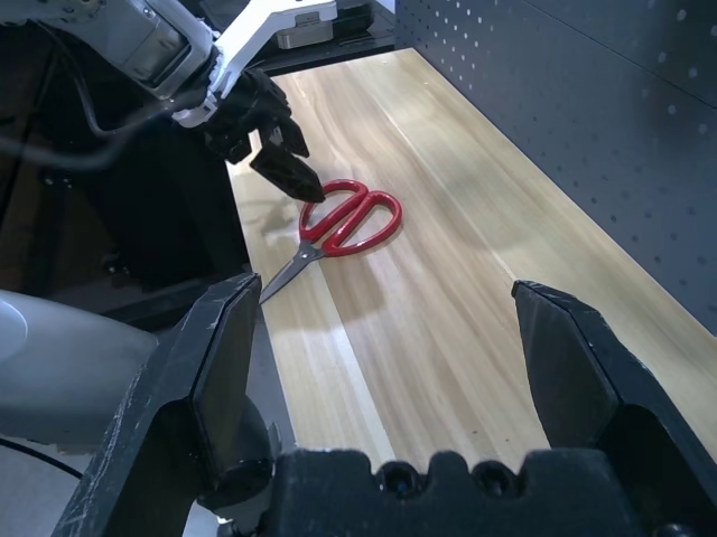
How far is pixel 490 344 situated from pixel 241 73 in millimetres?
253

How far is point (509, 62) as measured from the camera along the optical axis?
428 millimetres

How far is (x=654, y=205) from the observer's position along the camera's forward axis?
315 mm

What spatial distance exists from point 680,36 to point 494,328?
0.211 m

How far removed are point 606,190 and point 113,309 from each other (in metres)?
0.977

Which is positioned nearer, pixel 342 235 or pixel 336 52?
pixel 342 235

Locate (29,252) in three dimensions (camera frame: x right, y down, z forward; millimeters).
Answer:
(-901, -36, 1241)

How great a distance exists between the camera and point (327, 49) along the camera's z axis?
87.4 centimetres

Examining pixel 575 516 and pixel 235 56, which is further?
pixel 235 56

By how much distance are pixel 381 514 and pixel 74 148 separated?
0.910m

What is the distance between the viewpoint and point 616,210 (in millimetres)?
350

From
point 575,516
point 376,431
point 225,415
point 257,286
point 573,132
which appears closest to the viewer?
point 575,516

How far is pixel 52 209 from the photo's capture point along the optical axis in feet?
4.473

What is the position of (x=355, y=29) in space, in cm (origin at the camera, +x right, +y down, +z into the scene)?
(0.9, -48.3, 90.8)

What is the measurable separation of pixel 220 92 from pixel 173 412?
0.877 ft

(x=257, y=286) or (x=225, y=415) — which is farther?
(x=257, y=286)

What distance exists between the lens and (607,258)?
1.139ft

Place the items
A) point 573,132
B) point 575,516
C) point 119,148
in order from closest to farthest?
point 575,516, point 573,132, point 119,148

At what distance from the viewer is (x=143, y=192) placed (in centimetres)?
89.8

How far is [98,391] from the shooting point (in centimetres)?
31.0

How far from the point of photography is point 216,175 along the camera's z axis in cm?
90.0

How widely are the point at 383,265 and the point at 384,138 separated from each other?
18.5cm

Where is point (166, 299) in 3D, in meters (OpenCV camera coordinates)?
(-0.414, 0.076, 0.995)
